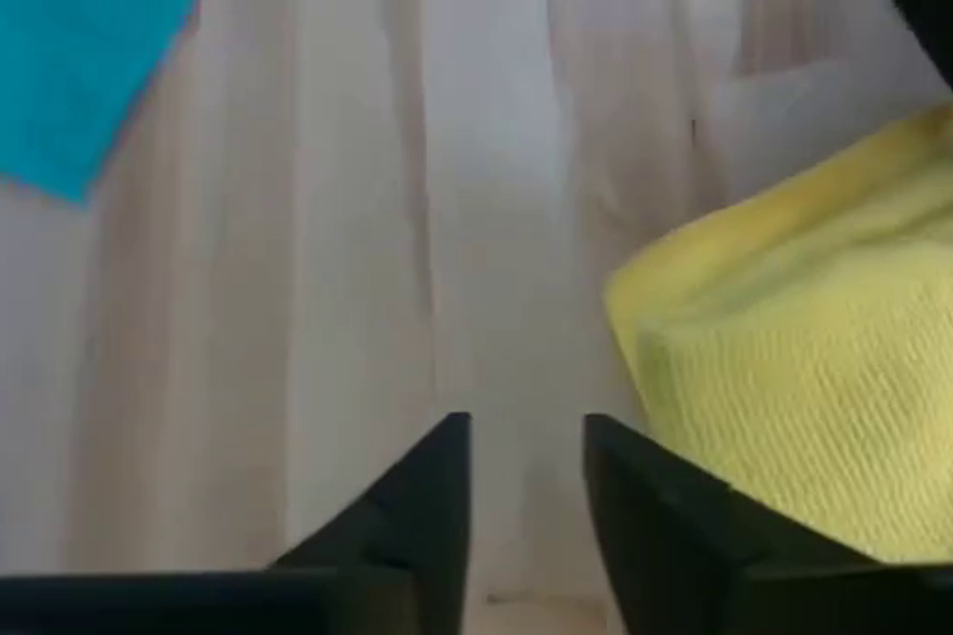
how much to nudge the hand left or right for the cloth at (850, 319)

Right 7.7 centimetres.

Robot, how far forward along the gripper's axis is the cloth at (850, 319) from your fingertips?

Approx. 4.1 centimetres.

